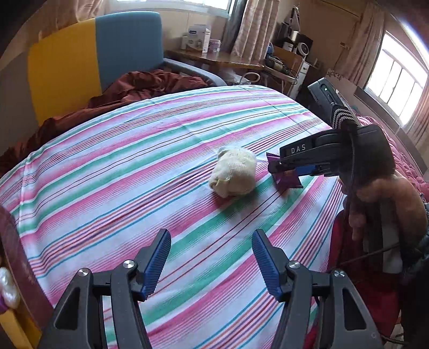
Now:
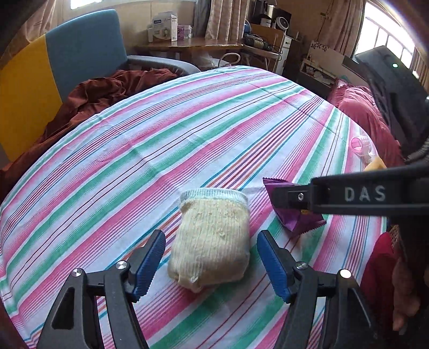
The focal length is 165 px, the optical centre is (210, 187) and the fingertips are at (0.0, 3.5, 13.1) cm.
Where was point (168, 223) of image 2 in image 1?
[207, 166]
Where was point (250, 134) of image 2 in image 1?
[260, 133]
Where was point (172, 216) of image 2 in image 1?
[209, 163]
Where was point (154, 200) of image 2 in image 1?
[199, 153]
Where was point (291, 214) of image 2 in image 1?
[278, 175]
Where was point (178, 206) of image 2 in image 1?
[213, 159]
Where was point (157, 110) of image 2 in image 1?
[198, 106]
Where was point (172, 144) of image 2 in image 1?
[210, 128]
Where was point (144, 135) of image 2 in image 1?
[190, 119]
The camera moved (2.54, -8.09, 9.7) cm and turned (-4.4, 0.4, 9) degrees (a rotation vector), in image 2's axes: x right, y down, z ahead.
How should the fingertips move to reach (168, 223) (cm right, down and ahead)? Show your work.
Same point in image 1: (207, 166)
Lens distortion: small
Without the rotation = (207, 166) rotated by (4.4, -0.4, -9) degrees = (202, 154)
Disparity in y = 154 - 223 = -69 px
Pixels from centre = 154 - 187 = -33 px
Depth = (focal length * move down - pixels from centre * move ahead) / disparity = (165 * (-8.09) - (-33) * 9.7) / (-69) = (-1334.85 - (-320.1)) / (-69) = -1014.75 / (-69) = 14.7 cm
Right of the camera ≈ -3.9 cm
Down from the camera ≈ 3.3 cm
Offset = (right, down, depth) - fingertips = (-3.9, 3.3, 14.7) - (0.0, 3.5, 13.1) = (-3.9, -0.2, 1.6) cm
Is that point where the fingertips would close? no
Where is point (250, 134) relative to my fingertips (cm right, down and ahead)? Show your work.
Same point in image 1: (260, 133)
Lens distortion: too large to triangulate
Estimated depth ≈ 22.3 cm
Right of the camera ≈ 5.7 cm
Down from the camera ≈ -7.5 cm
Offset = (right, down, depth) - fingertips = (5.7, -7.5, 22.3) - (0.0, 3.5, 13.1) = (5.7, -11.0, 9.2) cm
Is that point where the fingertips would close? no
